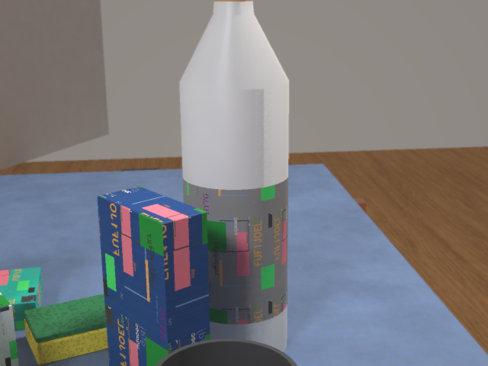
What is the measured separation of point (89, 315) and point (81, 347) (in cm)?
3.0

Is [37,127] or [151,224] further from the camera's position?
[37,127]

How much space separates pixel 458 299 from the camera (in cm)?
275.1

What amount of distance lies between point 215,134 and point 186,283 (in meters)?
0.120

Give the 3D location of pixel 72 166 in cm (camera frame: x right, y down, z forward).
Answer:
(-119.6, -11.5, 483.3)

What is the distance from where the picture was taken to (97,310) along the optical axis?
24.41 inches

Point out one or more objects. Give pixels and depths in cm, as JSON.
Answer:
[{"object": "bottle", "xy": [239, 172], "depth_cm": 53.1}]

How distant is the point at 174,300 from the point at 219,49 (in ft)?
0.622

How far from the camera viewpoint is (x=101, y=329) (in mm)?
601

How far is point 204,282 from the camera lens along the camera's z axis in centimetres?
48.1

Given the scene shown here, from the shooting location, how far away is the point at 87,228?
913mm

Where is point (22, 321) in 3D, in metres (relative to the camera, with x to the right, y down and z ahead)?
(-0.206, 0.129, 0.642)

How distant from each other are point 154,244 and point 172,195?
0.596 metres

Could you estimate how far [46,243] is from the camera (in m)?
0.861

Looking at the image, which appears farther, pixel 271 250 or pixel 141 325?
pixel 271 250

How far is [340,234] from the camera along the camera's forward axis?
88.2 centimetres

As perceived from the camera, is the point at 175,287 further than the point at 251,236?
No

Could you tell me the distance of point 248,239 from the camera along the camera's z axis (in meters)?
0.547
